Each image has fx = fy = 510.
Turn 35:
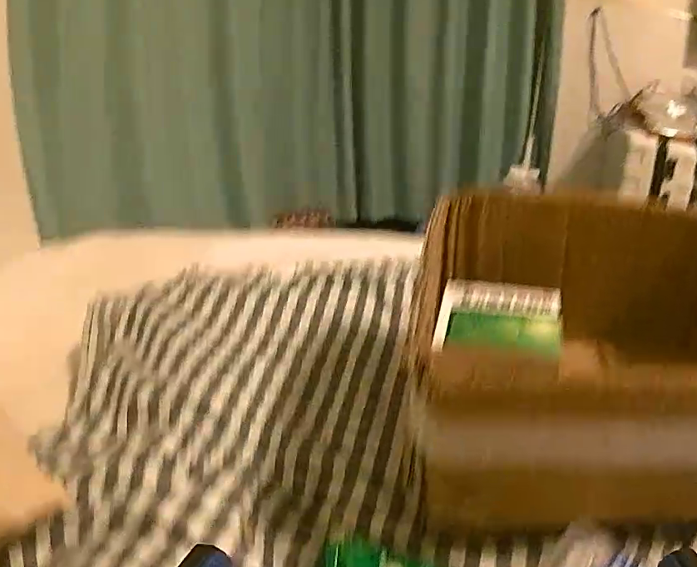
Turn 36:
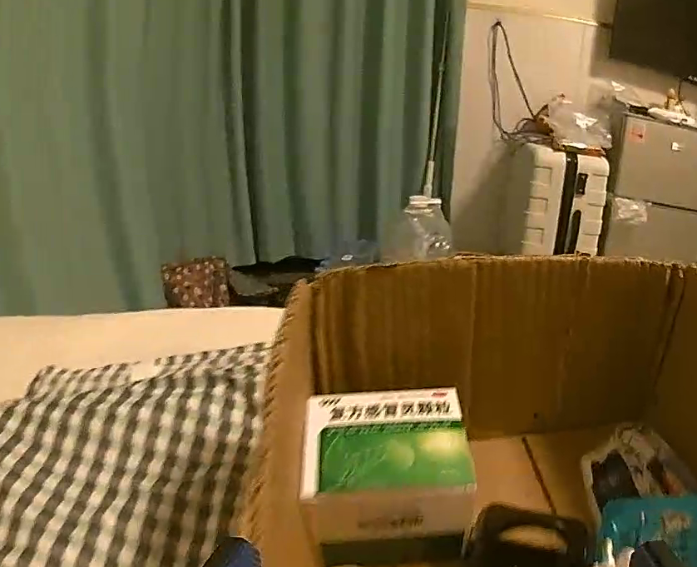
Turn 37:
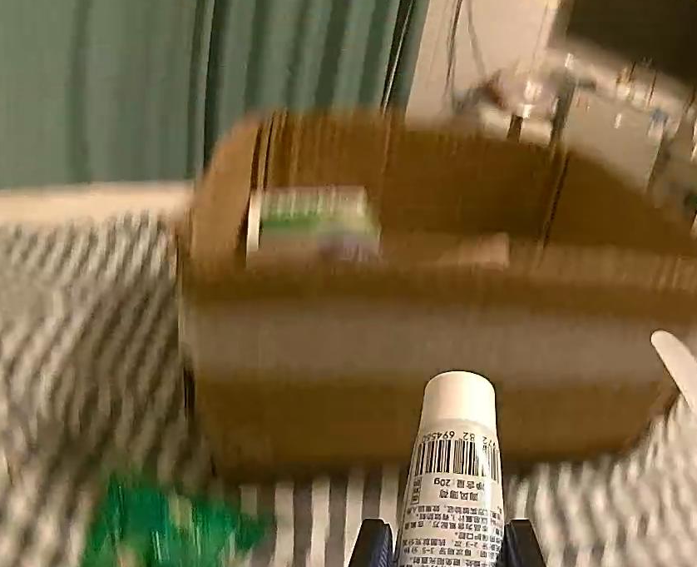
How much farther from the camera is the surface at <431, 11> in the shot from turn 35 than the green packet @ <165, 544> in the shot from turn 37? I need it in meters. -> 1.73
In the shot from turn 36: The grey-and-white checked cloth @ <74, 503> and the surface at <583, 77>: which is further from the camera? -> surface at <583, 77>
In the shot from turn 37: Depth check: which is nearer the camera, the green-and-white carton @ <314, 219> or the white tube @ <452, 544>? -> white tube
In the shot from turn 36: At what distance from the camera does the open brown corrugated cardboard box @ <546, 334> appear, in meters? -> 0.32
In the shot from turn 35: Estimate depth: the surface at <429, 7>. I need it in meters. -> 1.92
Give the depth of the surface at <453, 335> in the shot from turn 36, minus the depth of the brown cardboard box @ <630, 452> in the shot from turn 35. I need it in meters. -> 0.11
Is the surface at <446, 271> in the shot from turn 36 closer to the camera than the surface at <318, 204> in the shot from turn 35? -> yes
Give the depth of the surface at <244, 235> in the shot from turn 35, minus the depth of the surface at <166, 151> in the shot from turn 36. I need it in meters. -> -0.94
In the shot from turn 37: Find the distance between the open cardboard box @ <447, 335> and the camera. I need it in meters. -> 0.21
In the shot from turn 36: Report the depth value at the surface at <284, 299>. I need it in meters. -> 1.84
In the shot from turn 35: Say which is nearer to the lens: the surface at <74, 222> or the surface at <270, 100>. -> surface at <74, 222>
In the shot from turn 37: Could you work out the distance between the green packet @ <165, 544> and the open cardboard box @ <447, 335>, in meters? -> 0.16
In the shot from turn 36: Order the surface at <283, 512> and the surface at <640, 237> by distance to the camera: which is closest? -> surface at <283, 512>
